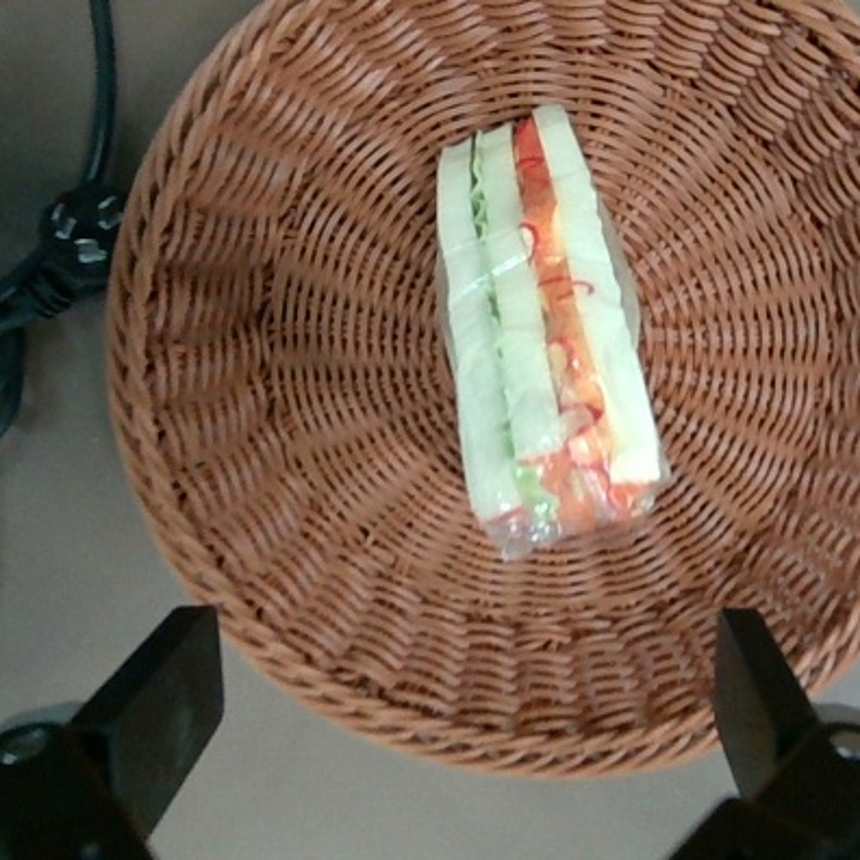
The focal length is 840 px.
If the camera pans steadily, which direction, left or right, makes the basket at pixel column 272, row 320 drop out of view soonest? Right.
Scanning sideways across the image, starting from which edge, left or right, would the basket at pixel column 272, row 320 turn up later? Right.
